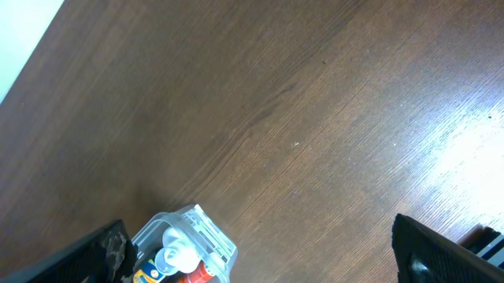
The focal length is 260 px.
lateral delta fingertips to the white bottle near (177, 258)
left: 10.0 cm
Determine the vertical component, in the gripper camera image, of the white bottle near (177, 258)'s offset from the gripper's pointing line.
down: 22.2 cm
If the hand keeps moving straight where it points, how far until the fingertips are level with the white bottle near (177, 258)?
17.8 cm
